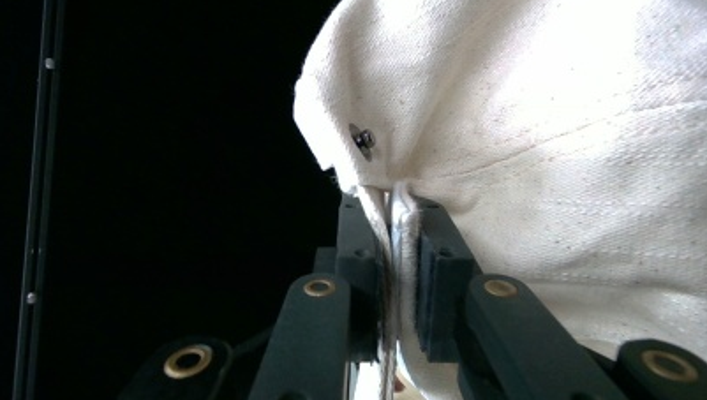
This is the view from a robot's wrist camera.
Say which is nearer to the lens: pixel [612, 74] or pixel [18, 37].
Pixel [612, 74].
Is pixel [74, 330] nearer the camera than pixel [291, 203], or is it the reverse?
Pixel [74, 330].
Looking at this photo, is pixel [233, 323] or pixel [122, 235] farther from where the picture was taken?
Pixel [233, 323].
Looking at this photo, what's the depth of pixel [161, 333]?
Approximately 108.2 centimetres.
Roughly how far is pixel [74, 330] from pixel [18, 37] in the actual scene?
Approximately 70.4 centimetres.
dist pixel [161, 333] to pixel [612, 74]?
Approximately 121.1 centimetres.
